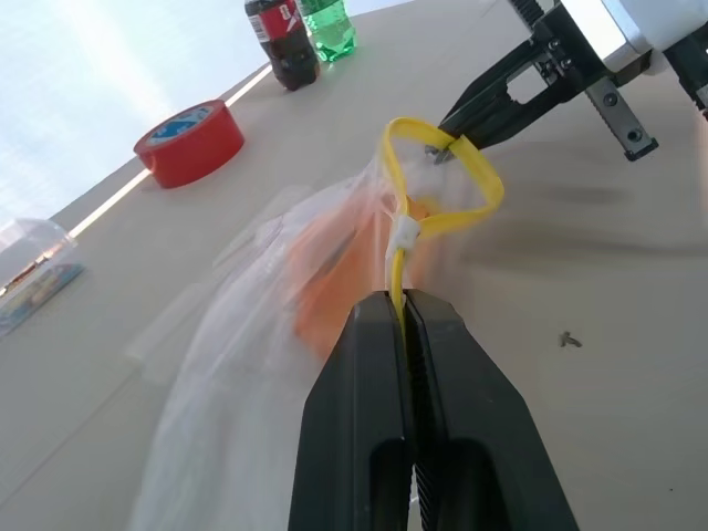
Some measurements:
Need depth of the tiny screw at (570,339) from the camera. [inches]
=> about 6.5 inches
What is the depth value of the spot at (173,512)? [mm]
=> about 175 millimeters
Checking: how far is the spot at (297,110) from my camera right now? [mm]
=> about 518 millimeters
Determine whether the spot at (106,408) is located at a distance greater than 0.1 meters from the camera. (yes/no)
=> yes
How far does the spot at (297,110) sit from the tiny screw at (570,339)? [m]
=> about 0.439 meters
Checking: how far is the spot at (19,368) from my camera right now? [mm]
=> about 313 millimeters
